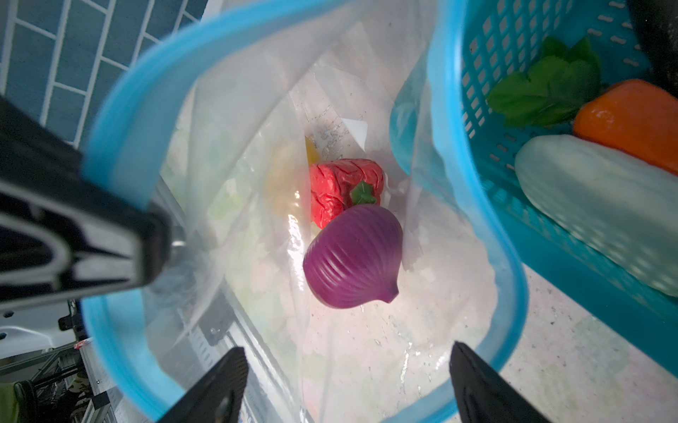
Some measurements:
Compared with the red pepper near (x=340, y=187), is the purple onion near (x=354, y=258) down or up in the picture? Down
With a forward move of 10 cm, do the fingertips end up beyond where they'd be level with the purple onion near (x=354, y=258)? Yep
